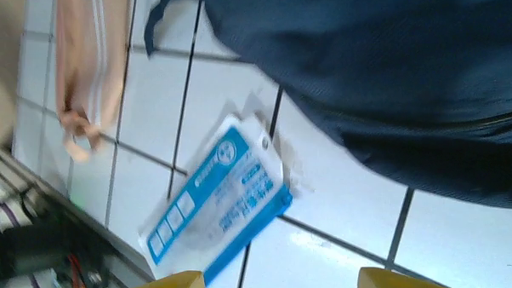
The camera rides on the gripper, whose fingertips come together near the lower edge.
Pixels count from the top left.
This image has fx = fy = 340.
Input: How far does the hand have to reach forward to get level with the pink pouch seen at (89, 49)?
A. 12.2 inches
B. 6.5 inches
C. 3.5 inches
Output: A. 12.2 inches
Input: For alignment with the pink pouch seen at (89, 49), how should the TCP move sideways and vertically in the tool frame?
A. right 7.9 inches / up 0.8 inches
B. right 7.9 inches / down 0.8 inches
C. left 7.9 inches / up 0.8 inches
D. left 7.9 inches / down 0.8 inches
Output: C. left 7.9 inches / up 0.8 inches
